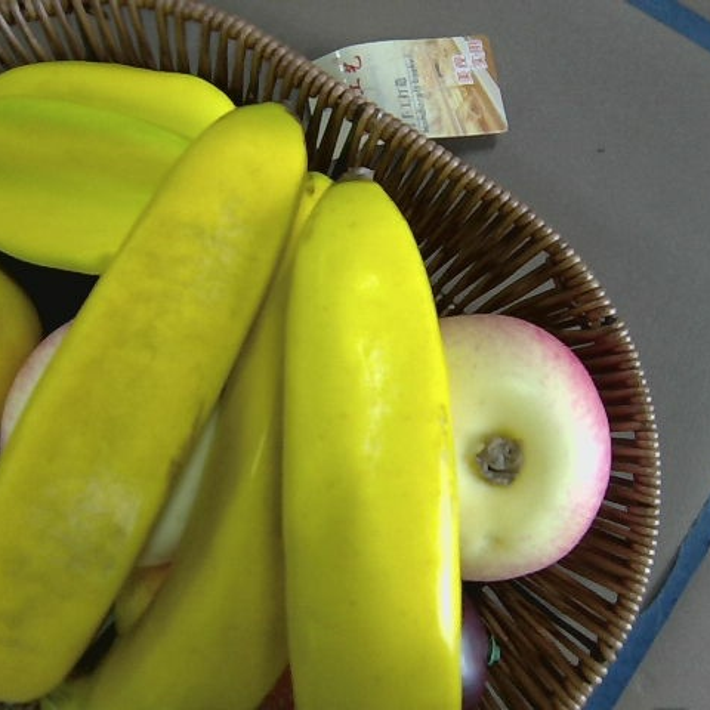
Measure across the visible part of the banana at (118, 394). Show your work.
Actual span ≈ 3.5 cm
Edge pixels: (51, 361), (195, 433)
Span in pixels = √((195 - 51)² + (433 - 361)²) = 161 px
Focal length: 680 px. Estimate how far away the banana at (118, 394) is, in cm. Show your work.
Depth = focal length × actual span / span in pixels = 680 × 3.5 / 161 = 14.8 cm
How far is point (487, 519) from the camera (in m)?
0.181
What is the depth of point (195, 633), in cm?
15.0
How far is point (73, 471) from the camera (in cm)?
14.2
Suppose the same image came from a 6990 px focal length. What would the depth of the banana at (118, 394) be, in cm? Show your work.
Depth = focal length × actual span / span in pixels = 6990 × 3.5 / 161 = 152.0 cm
